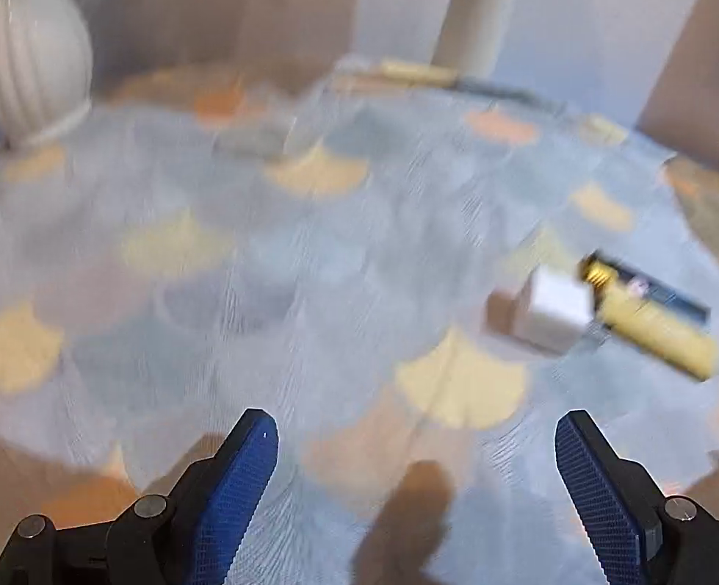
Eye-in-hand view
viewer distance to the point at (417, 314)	0.190 m
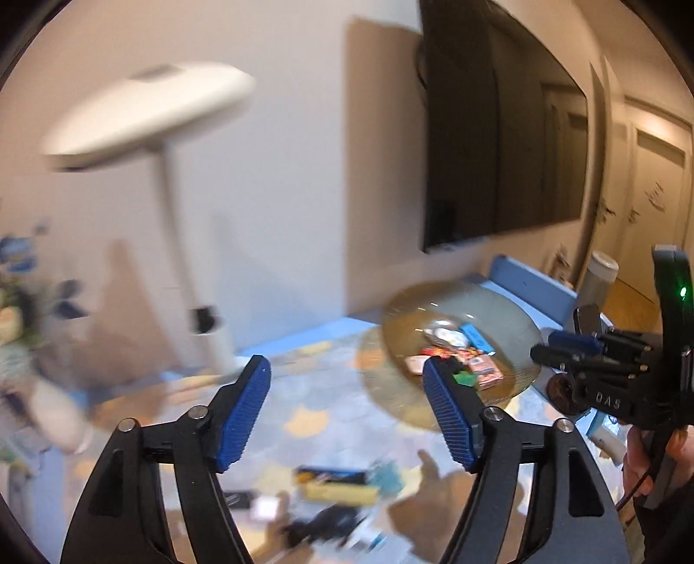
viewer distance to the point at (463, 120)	0.325 m
